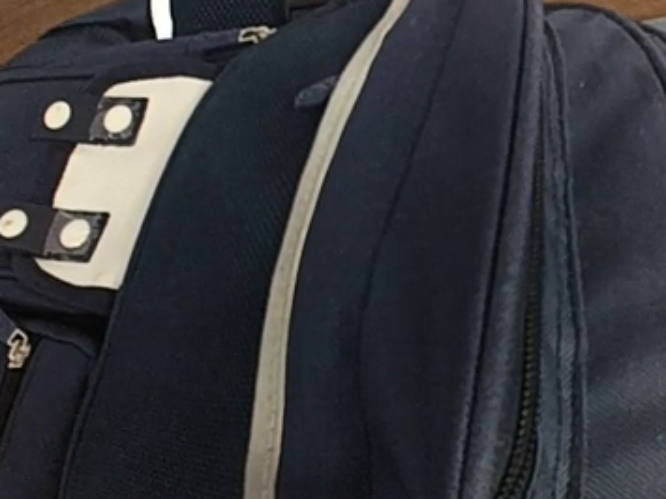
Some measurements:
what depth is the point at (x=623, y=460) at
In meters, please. 0.104
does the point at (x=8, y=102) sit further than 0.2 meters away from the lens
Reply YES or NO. YES
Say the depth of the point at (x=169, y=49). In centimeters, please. 30.5
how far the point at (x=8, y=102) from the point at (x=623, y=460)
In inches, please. 13.0
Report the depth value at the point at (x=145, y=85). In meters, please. 0.289
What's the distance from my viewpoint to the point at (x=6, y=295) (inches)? 9.7
